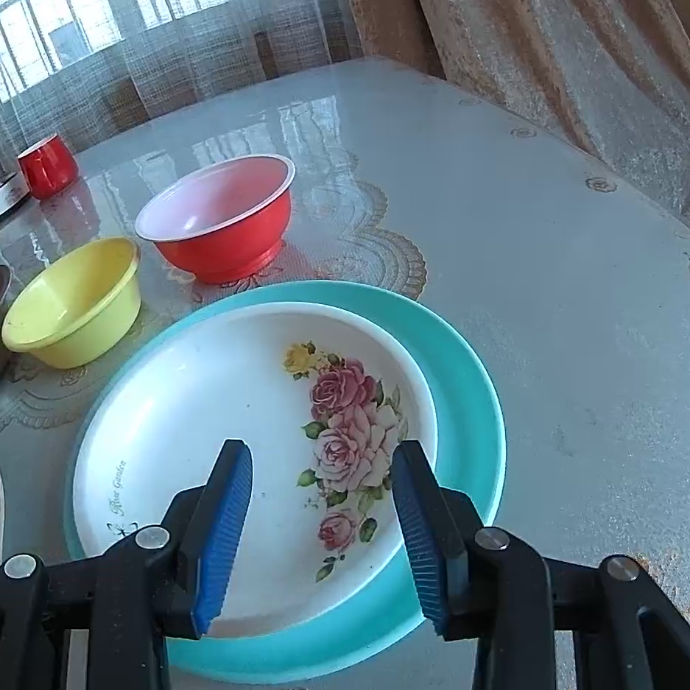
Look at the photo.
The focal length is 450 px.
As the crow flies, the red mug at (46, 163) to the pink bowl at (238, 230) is 21 inches.
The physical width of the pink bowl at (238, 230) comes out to 3 inches.
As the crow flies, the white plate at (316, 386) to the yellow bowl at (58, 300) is 9 inches.
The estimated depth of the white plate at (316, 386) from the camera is 8 inches.
